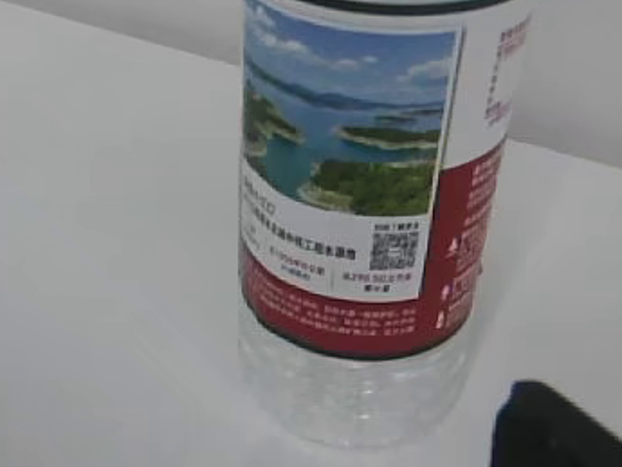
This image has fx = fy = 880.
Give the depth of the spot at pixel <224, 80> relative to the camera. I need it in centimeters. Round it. 41 cm
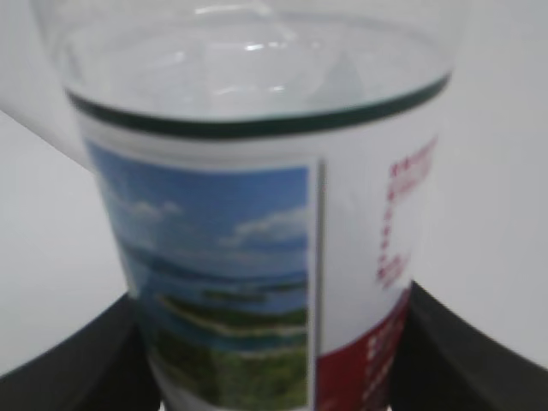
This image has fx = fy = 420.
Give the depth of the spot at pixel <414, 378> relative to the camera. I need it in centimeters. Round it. 9 cm
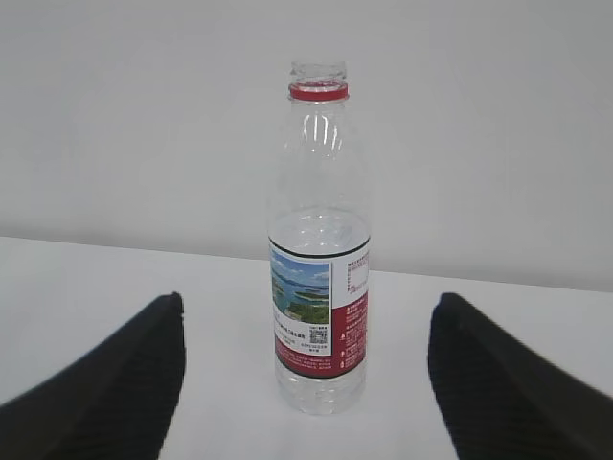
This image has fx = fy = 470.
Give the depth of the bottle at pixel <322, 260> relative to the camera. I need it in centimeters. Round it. 26 cm
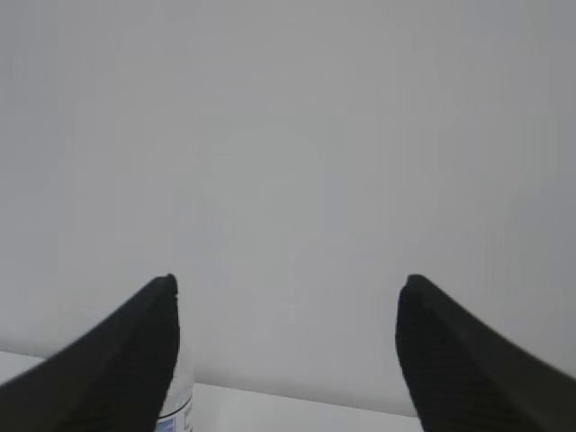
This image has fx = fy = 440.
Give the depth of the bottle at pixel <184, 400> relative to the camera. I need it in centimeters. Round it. 38 cm
